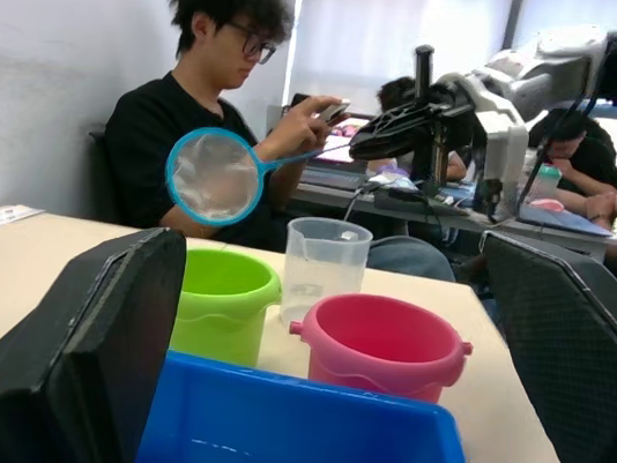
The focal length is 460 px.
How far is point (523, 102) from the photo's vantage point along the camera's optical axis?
0.345 m

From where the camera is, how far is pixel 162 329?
8.0cm

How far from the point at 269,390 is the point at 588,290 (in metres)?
0.214

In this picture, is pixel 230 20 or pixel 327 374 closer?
pixel 327 374

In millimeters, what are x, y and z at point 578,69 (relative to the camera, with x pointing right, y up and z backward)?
(212, 127, -344)

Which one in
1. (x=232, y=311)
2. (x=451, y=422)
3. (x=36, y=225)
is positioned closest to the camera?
(x=451, y=422)

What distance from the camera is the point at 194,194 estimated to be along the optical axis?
1.408 ft

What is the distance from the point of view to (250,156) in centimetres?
43.4

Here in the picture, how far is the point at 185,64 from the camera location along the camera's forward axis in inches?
35.06

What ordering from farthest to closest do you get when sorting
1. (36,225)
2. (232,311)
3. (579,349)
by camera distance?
(36,225) > (232,311) > (579,349)

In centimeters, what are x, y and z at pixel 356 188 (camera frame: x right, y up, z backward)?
(13.3, 11.9, -126.4)

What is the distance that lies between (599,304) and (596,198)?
1618 mm

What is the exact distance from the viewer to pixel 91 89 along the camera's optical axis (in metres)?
0.884

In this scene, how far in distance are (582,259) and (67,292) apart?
80 millimetres

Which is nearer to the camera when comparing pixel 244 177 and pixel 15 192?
pixel 244 177

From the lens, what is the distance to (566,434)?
0.230 ft

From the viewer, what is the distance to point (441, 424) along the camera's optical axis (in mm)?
239

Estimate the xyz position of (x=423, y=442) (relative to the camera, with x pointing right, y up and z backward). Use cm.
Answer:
(6.2, -11.5, -24.6)

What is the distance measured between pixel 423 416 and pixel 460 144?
7.71 inches

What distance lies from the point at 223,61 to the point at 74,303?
893mm

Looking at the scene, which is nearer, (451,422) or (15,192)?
(451,422)

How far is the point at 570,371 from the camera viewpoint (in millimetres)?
66

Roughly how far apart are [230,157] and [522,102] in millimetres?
258
